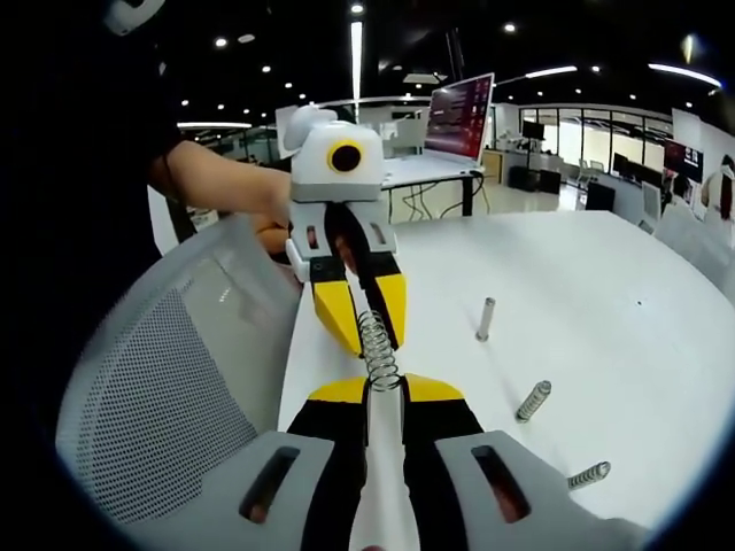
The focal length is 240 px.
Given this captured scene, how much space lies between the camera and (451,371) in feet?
0.777

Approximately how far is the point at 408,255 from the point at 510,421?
360 millimetres

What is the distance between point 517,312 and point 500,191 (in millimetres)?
4577

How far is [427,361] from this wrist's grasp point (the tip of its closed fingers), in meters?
0.144

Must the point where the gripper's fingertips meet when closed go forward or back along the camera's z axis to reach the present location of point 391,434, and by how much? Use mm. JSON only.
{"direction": "forward", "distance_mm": 57}

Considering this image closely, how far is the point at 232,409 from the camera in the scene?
0.185 metres

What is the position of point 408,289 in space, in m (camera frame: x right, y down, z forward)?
(0.049, 0.029, 0.377)

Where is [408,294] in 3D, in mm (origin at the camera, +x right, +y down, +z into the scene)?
(48, 35, 367)

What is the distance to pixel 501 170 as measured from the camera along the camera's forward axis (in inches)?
163.87

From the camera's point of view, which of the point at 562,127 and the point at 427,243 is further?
the point at 562,127

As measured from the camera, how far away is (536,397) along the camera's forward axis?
15.0 centimetres

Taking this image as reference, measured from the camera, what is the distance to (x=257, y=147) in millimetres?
4796

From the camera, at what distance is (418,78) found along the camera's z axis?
13.068 ft

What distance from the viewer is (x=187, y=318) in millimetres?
192

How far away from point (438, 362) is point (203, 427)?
25.1 centimetres

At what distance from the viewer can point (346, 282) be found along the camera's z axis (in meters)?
0.157

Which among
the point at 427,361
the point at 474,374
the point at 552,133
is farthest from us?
the point at 552,133

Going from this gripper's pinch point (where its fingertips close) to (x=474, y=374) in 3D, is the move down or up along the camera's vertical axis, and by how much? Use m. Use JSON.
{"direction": "down", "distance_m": 0.048}

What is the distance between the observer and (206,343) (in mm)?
199

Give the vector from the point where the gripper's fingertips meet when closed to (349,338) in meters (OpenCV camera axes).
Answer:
(-0.020, -0.023, 0.010)

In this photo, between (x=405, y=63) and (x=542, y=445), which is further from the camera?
(x=405, y=63)

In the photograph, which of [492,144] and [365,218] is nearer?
[365,218]

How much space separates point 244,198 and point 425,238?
0.396 m

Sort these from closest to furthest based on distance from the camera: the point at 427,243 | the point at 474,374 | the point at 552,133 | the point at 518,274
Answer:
the point at 474,374 < the point at 518,274 < the point at 427,243 < the point at 552,133

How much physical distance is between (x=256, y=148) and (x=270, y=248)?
5517 millimetres

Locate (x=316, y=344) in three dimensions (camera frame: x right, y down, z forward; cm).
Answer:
(-7.6, 9.3, 29.0)

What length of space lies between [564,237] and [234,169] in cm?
72.4
